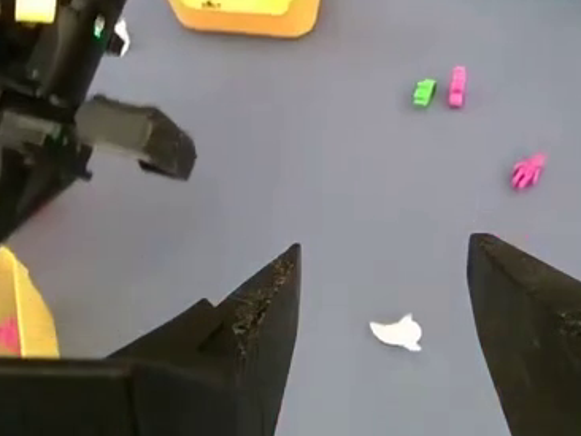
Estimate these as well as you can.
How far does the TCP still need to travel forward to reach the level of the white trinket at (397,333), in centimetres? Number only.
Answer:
16.9
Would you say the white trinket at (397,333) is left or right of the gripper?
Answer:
right
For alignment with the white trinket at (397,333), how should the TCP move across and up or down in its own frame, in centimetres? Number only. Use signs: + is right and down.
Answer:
3.3, 14.9
